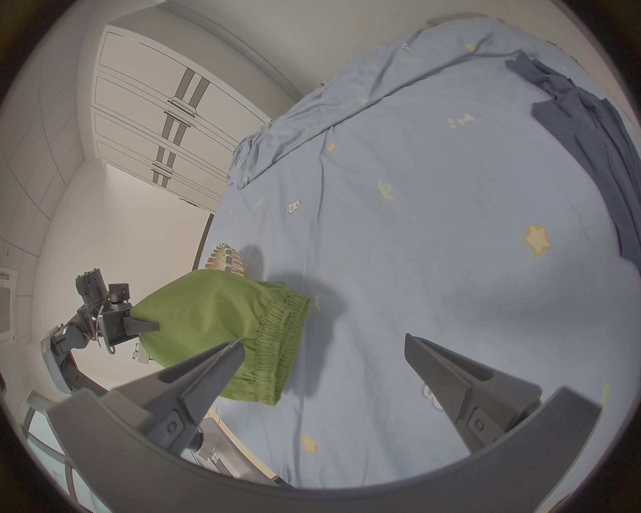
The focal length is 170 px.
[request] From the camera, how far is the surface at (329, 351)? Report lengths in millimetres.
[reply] 239 mm
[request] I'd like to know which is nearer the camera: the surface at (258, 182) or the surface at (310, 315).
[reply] the surface at (310, 315)
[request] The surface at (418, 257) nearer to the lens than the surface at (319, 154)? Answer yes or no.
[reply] yes
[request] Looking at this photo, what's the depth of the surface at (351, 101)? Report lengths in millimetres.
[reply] 392 mm
